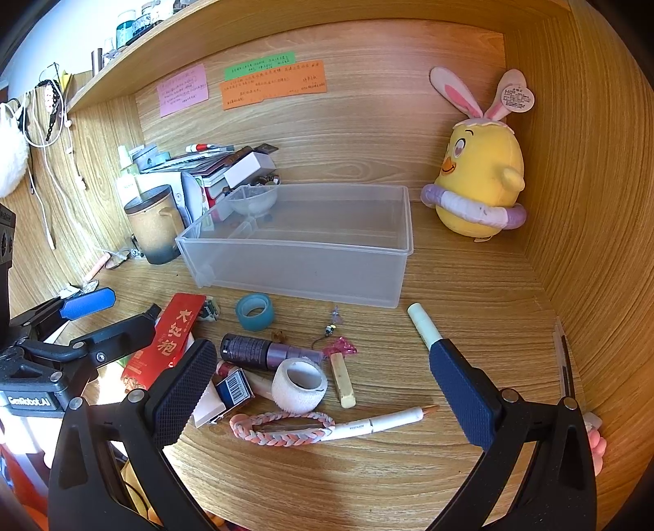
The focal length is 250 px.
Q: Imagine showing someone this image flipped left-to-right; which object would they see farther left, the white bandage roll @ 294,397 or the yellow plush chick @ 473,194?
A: the yellow plush chick
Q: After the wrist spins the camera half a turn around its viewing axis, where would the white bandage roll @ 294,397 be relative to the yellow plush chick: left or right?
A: right
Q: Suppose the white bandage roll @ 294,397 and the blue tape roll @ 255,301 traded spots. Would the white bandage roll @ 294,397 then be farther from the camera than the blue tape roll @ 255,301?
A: yes
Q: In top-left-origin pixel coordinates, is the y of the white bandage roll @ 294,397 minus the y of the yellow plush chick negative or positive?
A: positive
